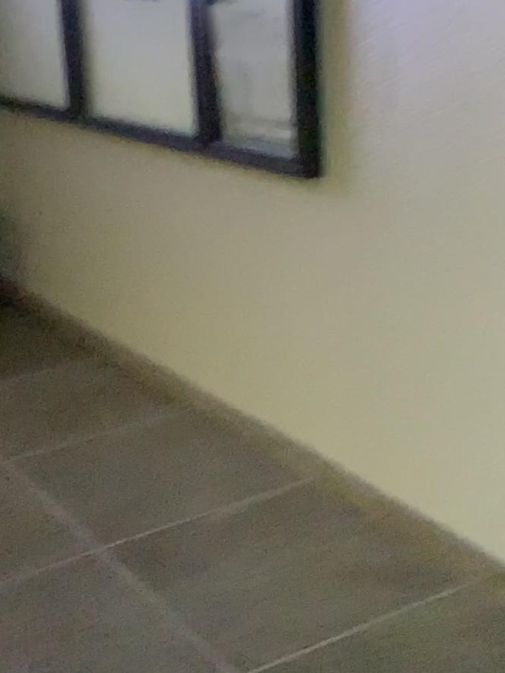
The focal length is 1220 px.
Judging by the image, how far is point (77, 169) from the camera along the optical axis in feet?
14.9

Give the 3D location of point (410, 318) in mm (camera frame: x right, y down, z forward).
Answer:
(382, -44, 2950)

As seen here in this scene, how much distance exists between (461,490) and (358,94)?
0.98 m

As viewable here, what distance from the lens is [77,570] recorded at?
3.00m

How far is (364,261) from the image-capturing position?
10.1ft

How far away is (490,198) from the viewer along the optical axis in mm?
2602

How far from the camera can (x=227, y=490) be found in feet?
11.1

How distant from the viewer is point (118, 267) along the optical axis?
4368mm

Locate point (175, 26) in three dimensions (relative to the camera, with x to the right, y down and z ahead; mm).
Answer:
(-236, -946, 3653)

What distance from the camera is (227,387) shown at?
384 cm

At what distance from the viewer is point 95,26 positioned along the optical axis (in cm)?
414

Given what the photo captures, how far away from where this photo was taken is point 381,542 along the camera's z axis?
10.0 feet

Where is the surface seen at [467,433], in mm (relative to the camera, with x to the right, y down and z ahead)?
(498, 223, 2847)
